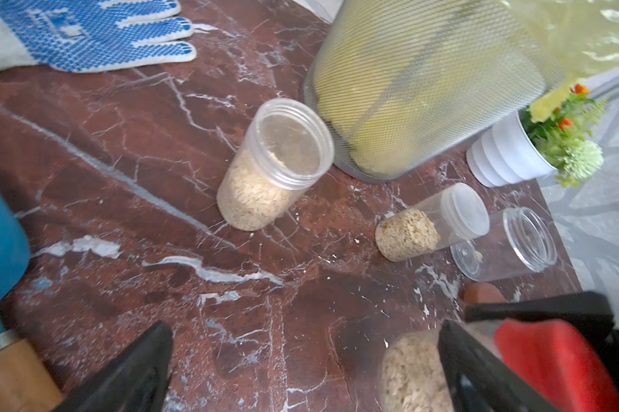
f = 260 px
Prompt: What about the slim jar at (274, 163), within 3 in of the jaw tips? Reply YES or NO.
Response: NO

